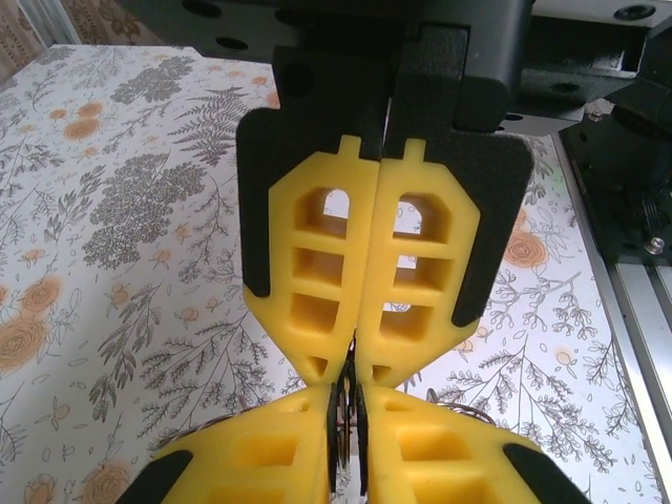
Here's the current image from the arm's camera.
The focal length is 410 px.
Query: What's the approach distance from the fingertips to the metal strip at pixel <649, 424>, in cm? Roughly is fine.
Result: About 11cm.
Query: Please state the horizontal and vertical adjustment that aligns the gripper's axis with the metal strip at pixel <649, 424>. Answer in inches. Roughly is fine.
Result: 7in to the right, 5in down.
